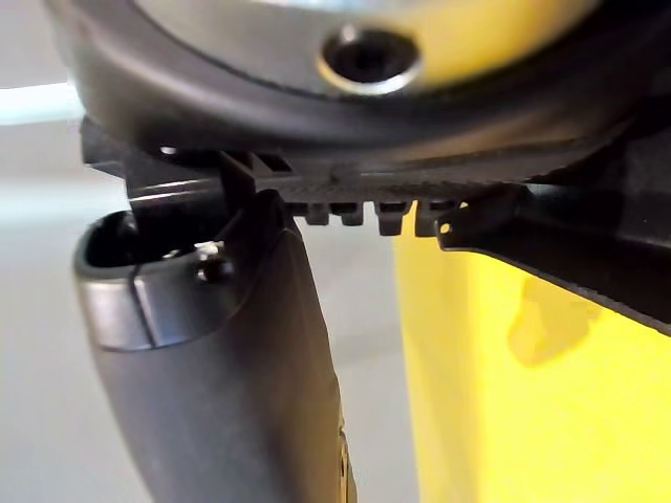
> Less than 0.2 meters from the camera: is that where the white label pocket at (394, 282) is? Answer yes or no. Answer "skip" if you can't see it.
skip
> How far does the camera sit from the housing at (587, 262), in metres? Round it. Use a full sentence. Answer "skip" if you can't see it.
The housing at (587, 262) has a depth from the camera of 0.08 meters.
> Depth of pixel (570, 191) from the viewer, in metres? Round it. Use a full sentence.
The z-distance from the camera to pixel (570, 191) is 0.09 meters.
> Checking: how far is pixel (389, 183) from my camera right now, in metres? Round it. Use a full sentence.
Relative to the camera, pixel (389, 183) sits at a depth of 0.08 meters.
